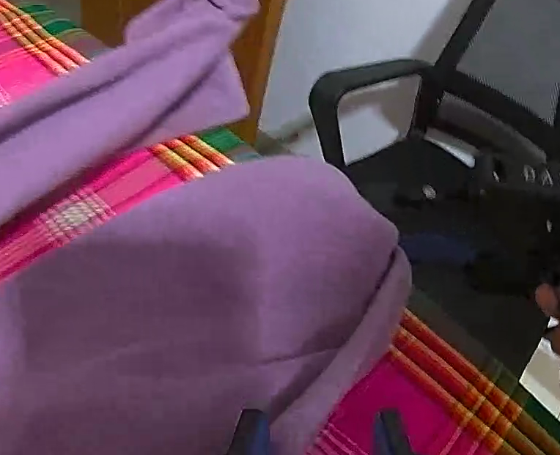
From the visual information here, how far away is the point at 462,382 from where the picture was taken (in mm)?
178

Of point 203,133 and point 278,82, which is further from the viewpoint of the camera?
point 278,82

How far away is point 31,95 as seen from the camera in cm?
17.9

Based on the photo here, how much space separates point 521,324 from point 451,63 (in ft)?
1.61

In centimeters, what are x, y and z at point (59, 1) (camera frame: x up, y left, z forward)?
(88.3, 83.6, 140.6)

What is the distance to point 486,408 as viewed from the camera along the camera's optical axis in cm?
17.1

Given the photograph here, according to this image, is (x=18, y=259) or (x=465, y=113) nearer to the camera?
(x=18, y=259)

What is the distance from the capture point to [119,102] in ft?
0.66

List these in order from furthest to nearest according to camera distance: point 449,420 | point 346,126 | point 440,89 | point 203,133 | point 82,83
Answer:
point 346,126 → point 440,89 → point 203,133 → point 82,83 → point 449,420

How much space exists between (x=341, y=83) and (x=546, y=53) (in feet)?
1.30

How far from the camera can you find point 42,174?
17.9 centimetres

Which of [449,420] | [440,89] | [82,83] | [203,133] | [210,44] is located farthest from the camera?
[440,89]

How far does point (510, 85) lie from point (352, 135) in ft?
1.59

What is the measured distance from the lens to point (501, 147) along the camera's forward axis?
83.7 centimetres

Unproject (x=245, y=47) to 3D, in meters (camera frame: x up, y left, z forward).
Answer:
(0.389, 0.078, 0.916)

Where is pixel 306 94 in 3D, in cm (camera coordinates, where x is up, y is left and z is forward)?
(36.3, -6.4, 118.8)

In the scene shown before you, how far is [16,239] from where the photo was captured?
0.19 metres

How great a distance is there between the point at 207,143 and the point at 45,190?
0.10m

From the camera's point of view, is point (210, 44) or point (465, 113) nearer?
point (210, 44)

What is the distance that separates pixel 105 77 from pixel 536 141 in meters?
0.78

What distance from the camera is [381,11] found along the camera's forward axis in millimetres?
919

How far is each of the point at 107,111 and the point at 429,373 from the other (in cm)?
19.0

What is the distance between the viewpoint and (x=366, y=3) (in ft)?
3.06
